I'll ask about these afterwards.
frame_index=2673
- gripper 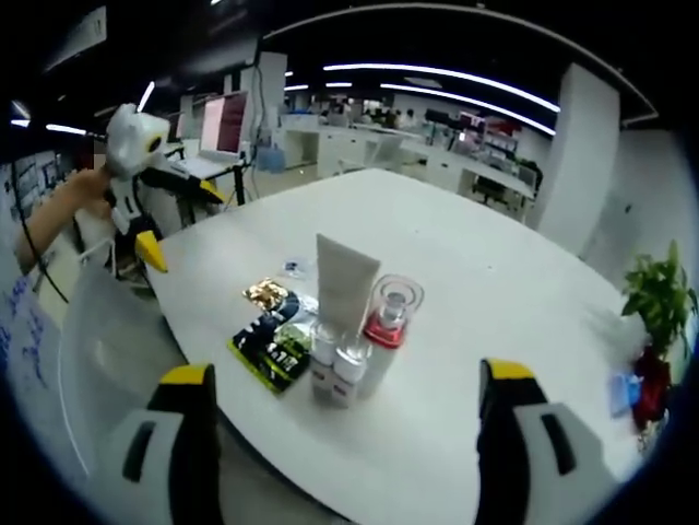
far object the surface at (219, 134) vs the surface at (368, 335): The surface at (219, 134).
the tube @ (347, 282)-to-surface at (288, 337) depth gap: 121 mm.
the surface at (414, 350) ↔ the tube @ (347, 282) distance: 195 mm.
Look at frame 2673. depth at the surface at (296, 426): 210 mm.
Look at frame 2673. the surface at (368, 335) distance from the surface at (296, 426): 148 mm.
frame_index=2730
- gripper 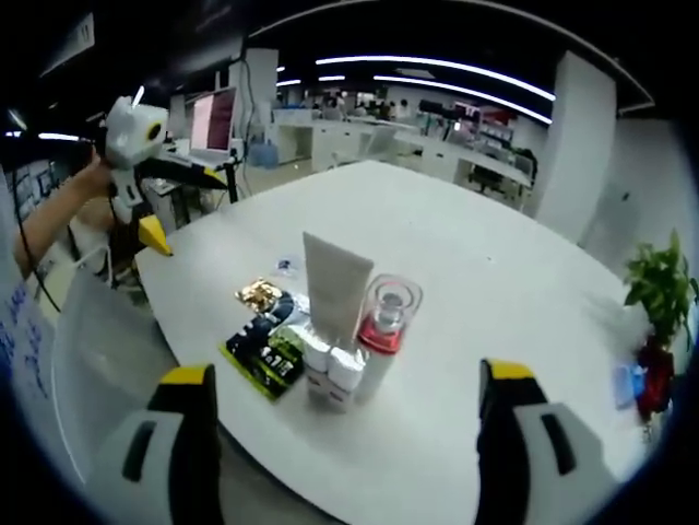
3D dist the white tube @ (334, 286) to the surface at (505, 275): 463 mm.
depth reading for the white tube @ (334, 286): 175 mm.
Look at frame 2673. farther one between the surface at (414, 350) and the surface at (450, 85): The surface at (450, 85).
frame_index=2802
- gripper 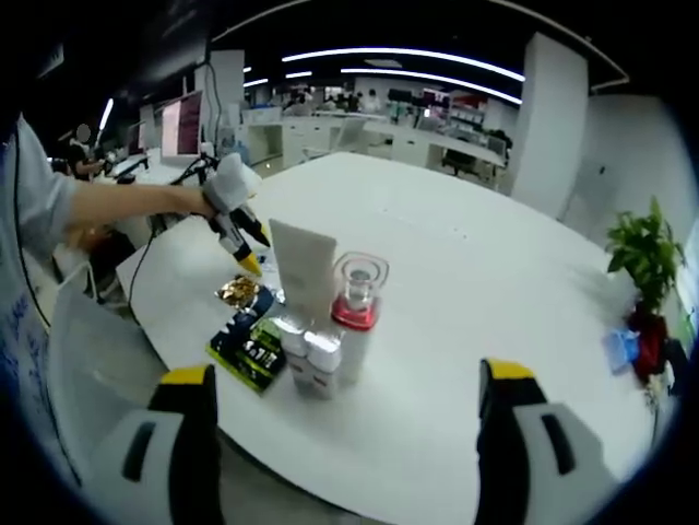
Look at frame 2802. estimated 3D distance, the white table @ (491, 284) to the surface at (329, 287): 371 mm.
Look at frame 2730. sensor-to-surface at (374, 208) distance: 656 mm.
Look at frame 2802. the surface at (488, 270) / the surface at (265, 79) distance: 6097 mm.
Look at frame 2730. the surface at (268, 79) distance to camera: 3348 mm.
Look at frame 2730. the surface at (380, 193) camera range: 754 mm.
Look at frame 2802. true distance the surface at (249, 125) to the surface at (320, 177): 3161 mm.
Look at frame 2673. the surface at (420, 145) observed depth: 2716 mm.
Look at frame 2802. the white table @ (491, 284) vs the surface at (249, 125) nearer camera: The white table @ (491, 284).
